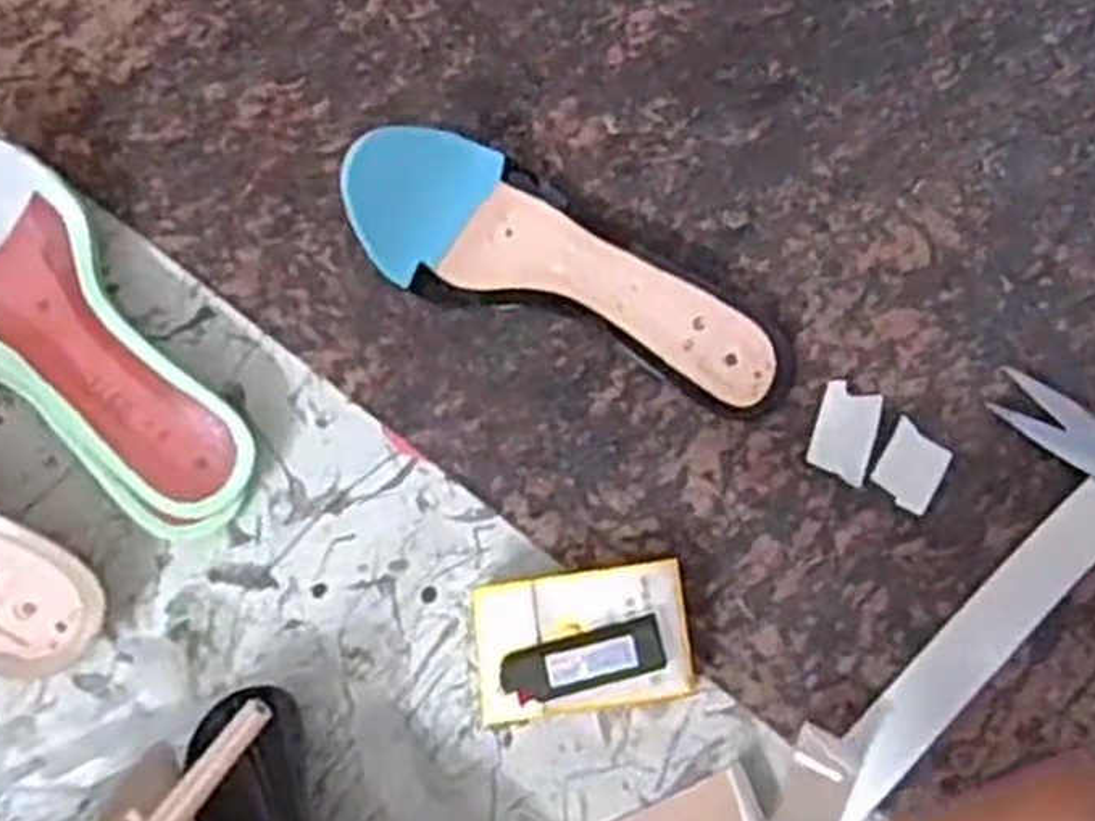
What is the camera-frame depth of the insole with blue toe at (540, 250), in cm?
53.9
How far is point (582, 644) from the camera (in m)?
0.49
